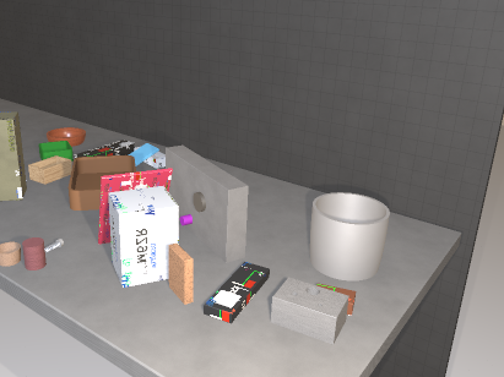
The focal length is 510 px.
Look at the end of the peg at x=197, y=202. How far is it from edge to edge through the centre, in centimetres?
3.2 centimeters
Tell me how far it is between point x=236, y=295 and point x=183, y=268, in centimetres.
8.0 centimeters
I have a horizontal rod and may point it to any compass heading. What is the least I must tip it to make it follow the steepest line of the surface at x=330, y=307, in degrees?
1°
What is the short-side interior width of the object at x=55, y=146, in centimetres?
6.0 centimeters
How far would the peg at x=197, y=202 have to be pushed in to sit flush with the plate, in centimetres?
0.6 centimeters
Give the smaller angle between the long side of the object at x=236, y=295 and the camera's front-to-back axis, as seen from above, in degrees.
24°
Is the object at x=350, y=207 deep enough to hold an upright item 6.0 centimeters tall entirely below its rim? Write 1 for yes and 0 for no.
1
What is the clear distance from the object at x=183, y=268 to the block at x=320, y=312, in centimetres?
10.8 centimeters
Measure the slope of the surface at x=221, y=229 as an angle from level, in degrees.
90°
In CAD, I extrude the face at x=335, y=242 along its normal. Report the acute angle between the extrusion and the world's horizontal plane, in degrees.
1°
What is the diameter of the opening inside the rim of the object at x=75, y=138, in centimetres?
8.7 centimeters
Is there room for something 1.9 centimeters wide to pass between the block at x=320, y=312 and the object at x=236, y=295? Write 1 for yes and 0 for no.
1
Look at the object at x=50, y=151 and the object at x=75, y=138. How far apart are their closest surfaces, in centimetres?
3.3 centimeters
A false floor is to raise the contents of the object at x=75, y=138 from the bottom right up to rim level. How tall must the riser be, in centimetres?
2.3 centimeters
